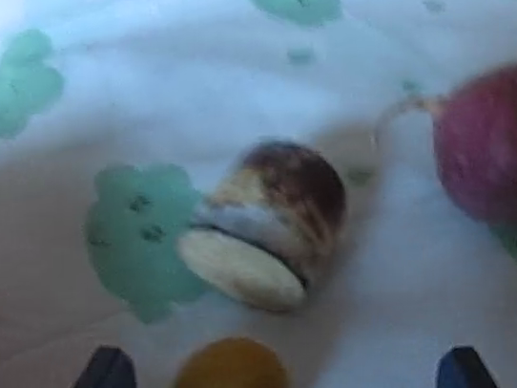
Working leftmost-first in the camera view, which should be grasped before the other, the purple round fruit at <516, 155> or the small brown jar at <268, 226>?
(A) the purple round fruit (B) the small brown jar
B
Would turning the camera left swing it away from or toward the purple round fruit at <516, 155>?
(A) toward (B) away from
B
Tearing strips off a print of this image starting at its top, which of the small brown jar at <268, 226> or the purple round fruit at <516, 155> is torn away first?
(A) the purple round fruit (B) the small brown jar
A
